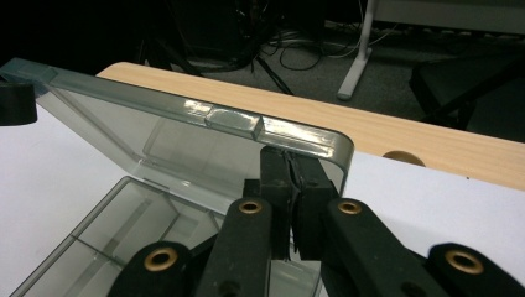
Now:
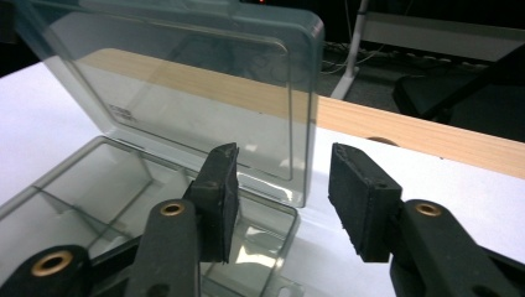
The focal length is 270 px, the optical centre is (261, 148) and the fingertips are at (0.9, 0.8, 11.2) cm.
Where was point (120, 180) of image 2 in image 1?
[151, 224]
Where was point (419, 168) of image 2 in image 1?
[443, 191]
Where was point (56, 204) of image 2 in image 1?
[92, 254]
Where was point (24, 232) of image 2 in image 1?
[65, 286]
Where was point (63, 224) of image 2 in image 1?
[101, 277]
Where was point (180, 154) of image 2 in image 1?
[205, 196]
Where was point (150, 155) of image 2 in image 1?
[176, 197]
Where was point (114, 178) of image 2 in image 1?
[145, 225]
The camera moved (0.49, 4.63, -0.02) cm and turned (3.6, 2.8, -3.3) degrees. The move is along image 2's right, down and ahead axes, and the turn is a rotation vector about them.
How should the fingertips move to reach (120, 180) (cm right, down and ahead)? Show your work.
Match in image 1: (151, 224)
Lens distortion: small
Without the rotation = (151, 224) rotated by (-3.6, -2.8, 3.3) degrees = (128, 237)
Disparity in y = 237 - 180 = 57 px
Pixels from centre = 237 - 148 = 89 px
Depth = (focal length * move down - pixels from centre * move ahead) / disparity = (270 * 4.63 - 89 * (-0.02)) / 57 = (1250.1 - (-1.78)) / 57 = 1251.88 / 57 = 22.0 cm
Right of the camera = (x - centre x) * depth / focal length = (120 - 261) * 22.0 / 270 = -11.5 cm
Down from the camera = (y - centre y) * depth / focal length = (180 - 148) * 22.0 / 270 = 2.6 cm
From the fingertips = (right, down, depth) - fingertips = (-11.5, 2.6, 22.0) - (0.9, 0.8, 11.2) = (-12.4, 1.8, 10.8) cm
Between the fingers? no
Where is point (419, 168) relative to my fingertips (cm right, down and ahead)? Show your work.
Match in image 1: (443, 191)
Lens distortion: small
Without the rotation = (443, 191) rotated by (-3.6, -2.8, 3.3) degrees = (423, 217)
Disparity in y = 217 - 168 = 49 px
Pixels from centre = 217 - 148 = 69 px
Depth = (focal length * move down - pixels from centre * move ahead) / disparity = (270 * 4.63 - 69 * (-0.02)) / 49 = (1250.1 - (-1.38)) / 49 = 1251.48 / 49 = 25.5 cm
Right of the camera: about 15.1 cm
Down from the camera: about 1.9 cm
From the fingertips = (right, down, depth) - fingertips = (15.1, 1.9, 25.5) - (0.9, 0.8, 11.2) = (14.2, 1.1, 14.3) cm
Between the fingers? no
